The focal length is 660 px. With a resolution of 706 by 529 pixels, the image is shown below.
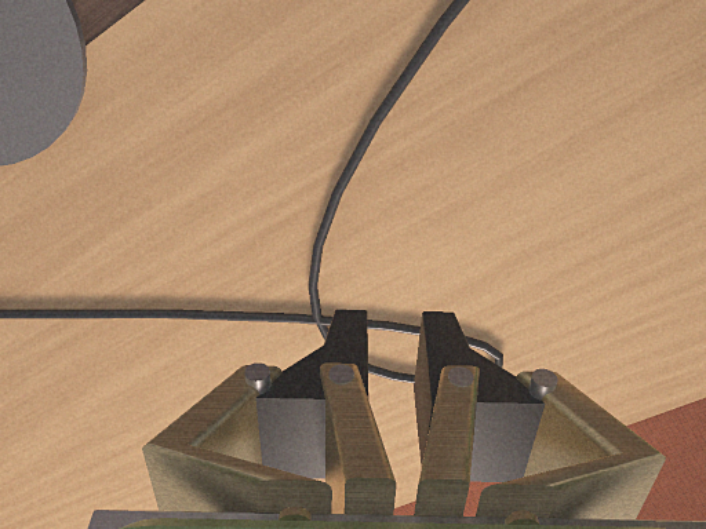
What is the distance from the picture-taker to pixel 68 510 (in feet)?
1.273

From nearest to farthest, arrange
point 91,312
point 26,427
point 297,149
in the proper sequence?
point 297,149, point 91,312, point 26,427

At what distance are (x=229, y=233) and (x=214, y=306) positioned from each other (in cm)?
4.0

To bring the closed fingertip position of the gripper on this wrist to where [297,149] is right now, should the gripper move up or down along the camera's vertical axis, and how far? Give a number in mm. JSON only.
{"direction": "up", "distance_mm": 62}

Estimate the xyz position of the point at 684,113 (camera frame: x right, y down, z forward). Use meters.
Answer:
(0.118, -0.054, 0.237)

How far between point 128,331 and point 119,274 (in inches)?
1.28

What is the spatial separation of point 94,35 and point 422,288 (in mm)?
159

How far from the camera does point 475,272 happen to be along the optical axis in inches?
11.02

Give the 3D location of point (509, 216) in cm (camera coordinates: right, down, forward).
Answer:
(6.2, -1.9, 26.4)

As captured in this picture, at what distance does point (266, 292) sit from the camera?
0.289 meters

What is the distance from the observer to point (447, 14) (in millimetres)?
215

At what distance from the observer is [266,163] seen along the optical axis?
9.93 inches

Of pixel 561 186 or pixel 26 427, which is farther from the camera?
pixel 26 427

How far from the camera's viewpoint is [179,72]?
0.232 meters

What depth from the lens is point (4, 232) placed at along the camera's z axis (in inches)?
10.78

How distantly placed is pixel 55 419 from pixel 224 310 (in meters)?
0.121

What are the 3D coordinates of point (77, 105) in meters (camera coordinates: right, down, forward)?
(-0.098, -0.057, 0.237)

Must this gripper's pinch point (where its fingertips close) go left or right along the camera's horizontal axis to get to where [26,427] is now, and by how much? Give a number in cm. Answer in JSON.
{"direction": "left", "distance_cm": 17.8}

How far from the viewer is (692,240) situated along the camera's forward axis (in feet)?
0.879

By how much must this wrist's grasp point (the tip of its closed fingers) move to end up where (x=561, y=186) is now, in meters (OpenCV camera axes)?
(0.072, -0.049, 0.111)

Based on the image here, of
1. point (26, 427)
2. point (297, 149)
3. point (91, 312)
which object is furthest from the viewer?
point (26, 427)

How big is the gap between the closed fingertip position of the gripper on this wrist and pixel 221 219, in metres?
0.143

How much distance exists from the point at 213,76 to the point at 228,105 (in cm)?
1.1

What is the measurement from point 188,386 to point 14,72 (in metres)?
0.162

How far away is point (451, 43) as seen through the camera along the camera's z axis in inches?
8.83

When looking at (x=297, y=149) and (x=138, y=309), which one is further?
(x=138, y=309)
